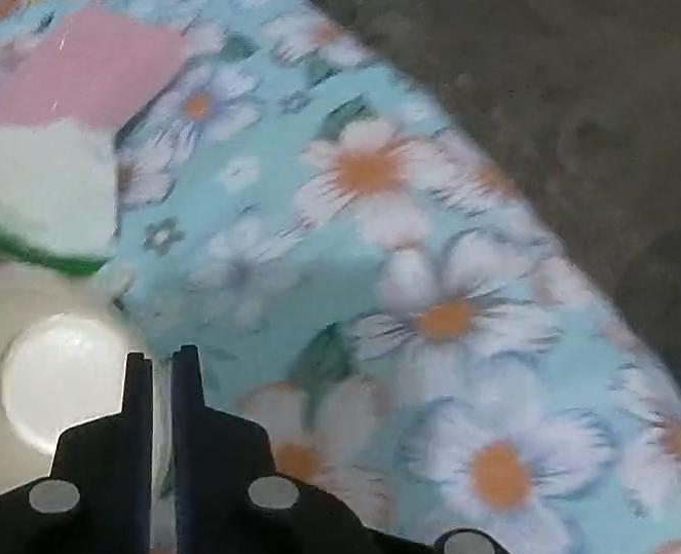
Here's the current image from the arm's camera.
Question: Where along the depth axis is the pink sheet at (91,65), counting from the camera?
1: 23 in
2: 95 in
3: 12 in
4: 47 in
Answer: 3

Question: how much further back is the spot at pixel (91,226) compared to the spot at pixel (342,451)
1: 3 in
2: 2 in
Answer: 1

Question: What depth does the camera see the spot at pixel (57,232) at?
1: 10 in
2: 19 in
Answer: 1

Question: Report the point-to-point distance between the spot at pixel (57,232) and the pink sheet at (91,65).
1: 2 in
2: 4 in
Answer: 2

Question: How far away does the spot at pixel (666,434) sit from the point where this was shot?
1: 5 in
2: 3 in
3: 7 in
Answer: 3

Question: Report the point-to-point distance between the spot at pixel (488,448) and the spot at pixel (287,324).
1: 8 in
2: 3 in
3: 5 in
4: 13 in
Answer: 2

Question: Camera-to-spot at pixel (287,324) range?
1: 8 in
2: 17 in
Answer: 1

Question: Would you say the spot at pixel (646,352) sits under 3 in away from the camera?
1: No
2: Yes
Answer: 1

